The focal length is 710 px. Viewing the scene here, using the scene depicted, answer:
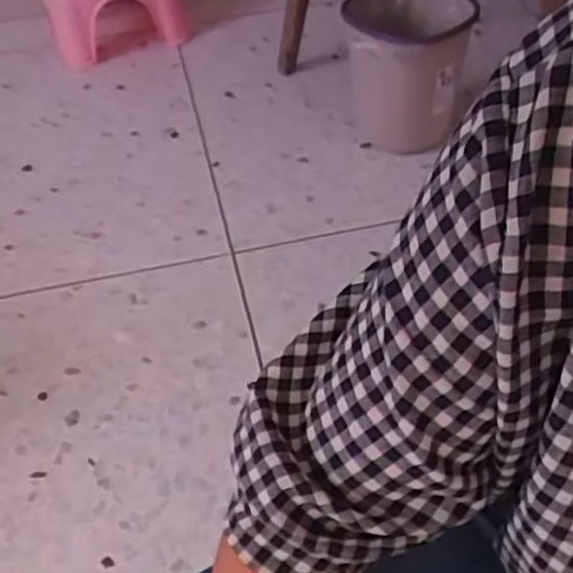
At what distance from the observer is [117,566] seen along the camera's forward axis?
0.877m

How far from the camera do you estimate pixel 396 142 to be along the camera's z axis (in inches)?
53.69

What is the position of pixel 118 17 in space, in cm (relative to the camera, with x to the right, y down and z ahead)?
(-41.1, -65.5, 172.7)

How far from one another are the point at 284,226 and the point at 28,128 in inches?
26.45

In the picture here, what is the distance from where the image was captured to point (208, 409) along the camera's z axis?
1.024 metres

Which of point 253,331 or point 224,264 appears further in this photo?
point 224,264

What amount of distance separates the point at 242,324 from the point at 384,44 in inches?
20.60

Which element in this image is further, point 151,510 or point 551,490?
point 151,510

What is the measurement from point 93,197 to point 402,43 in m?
0.639

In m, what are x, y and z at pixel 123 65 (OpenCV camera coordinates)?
(-0.382, -0.516, 1.656)

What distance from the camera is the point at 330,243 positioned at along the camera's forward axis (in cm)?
123.6

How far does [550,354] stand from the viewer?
27.0 cm

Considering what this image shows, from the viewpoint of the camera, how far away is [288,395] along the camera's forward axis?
13.52 inches

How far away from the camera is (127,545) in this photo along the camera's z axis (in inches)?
35.12

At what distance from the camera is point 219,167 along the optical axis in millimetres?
1392

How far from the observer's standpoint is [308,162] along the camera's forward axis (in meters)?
1.398

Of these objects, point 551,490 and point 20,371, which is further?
point 20,371

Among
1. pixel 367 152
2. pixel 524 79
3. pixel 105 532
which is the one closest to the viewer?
pixel 524 79

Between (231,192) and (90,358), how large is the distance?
1.422 feet

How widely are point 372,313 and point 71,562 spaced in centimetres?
72.8

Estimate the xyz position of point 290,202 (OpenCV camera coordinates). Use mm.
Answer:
(7, -156, 1323)

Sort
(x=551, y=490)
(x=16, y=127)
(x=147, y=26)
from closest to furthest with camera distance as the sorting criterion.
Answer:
(x=551, y=490) < (x=16, y=127) < (x=147, y=26)

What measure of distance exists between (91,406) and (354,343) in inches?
31.73
